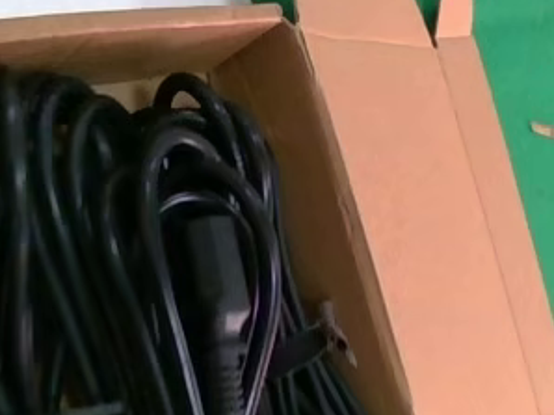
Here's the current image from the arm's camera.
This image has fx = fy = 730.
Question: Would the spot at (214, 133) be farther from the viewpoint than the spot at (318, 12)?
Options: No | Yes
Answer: No

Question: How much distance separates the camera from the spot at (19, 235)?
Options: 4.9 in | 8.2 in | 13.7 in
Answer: 8.2 in

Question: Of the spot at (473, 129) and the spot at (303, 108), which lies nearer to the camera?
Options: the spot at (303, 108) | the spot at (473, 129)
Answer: the spot at (303, 108)

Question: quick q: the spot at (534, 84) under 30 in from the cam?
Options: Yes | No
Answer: Yes

